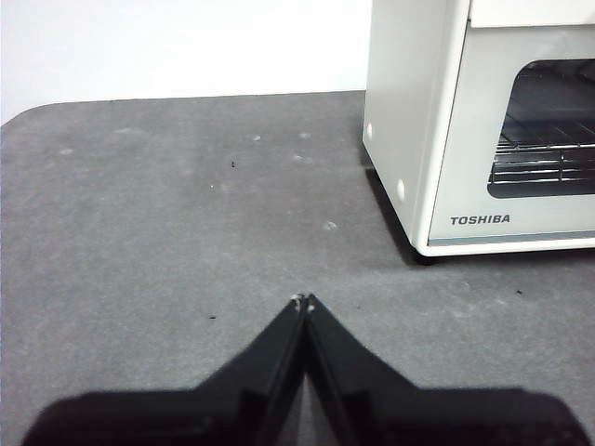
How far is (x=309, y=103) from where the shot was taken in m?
0.676

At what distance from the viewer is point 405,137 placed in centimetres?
30.9

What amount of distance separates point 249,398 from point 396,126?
302mm

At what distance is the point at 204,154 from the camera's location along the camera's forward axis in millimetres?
516

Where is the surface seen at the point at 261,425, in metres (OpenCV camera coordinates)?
(-0.007, 0.032, 0.068)

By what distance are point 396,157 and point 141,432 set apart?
0.312m

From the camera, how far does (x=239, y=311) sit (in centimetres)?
29.3

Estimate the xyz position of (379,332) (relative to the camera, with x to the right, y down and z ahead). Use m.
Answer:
(0.049, 0.071, 0.275)

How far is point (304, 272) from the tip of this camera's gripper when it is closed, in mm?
204

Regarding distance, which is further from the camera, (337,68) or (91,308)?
(337,68)

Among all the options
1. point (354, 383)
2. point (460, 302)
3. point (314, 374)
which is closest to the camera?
point (354, 383)

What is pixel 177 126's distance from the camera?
599 millimetres

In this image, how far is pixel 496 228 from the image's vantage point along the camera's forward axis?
293 millimetres

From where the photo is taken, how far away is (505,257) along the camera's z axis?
336 millimetres

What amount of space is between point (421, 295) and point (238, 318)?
0.130m

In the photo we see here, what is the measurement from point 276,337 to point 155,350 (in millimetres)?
195

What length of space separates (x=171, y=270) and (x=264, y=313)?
9.0 centimetres

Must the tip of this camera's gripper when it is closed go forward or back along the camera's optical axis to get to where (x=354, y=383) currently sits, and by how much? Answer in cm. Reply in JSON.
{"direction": "back", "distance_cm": 4.4}

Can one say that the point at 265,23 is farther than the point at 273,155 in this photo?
Yes

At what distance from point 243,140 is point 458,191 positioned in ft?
1.127

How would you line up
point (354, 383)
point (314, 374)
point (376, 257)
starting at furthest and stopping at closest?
point (376, 257), point (314, 374), point (354, 383)

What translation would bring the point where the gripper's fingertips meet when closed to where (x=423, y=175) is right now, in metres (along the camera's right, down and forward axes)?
(0.077, -0.062, 0.155)

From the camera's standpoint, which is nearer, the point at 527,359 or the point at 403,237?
the point at 527,359

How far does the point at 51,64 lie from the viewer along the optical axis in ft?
2.221

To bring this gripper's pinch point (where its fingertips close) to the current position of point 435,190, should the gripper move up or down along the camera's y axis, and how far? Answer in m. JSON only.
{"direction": "up", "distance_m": 0.051}

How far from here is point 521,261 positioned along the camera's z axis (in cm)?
33.2

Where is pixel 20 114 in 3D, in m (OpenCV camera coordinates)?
(-0.439, -0.169, 0.654)
